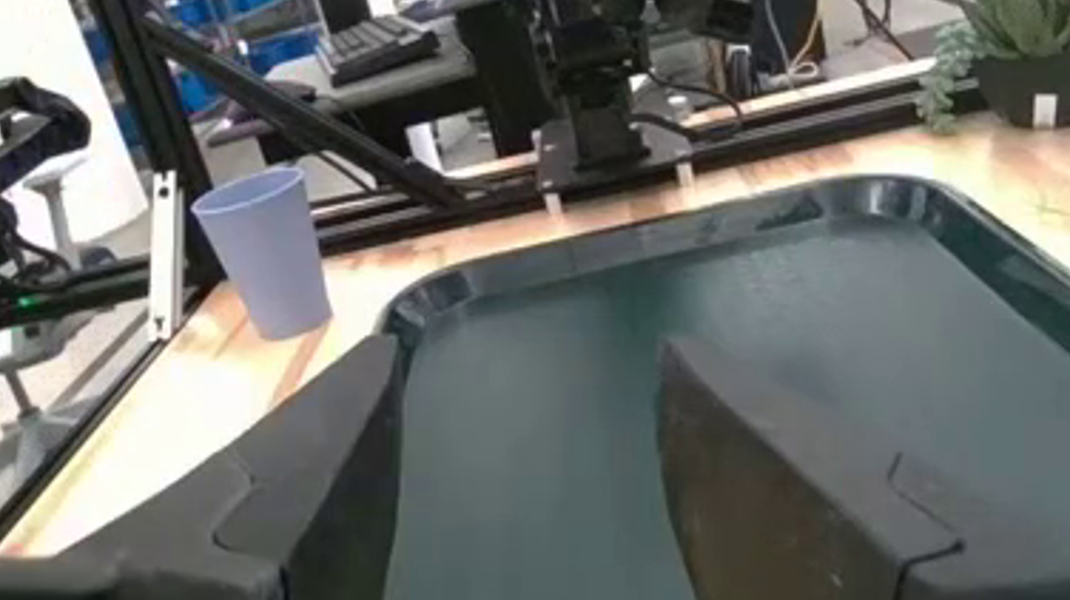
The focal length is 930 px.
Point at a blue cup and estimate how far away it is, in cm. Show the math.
Location: (251, 214)
Edges: (229, 277), (313, 235)
Span in the image = √((313 - 229)² + (277 - 235)²) = 94 px
True span ≈ 7.1 cm
Distance = focal length · true span / span in the image = 930 · 7.1 / 94 = 70.2 cm
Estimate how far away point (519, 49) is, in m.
1.29
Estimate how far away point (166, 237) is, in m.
0.84
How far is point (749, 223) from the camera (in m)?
0.64
